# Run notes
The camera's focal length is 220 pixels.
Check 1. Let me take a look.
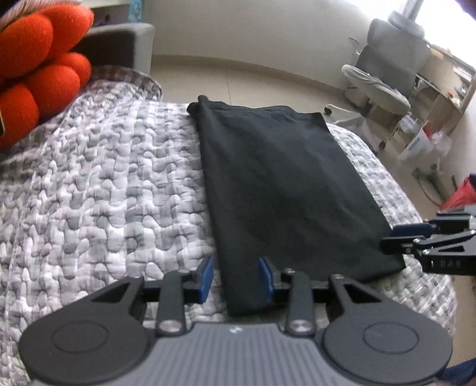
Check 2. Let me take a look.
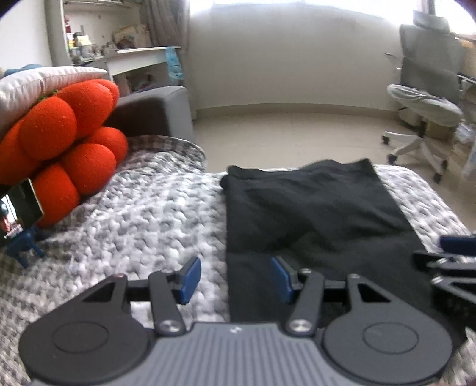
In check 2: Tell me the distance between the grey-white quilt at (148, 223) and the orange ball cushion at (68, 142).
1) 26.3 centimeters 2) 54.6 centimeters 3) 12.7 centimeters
1

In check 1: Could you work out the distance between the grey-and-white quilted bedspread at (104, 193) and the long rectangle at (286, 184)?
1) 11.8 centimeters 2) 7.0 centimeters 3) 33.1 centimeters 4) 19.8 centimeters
4

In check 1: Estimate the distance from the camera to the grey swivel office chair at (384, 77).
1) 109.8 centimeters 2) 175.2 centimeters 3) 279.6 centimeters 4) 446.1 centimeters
1

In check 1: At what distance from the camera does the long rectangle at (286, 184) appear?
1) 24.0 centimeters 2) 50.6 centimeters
1

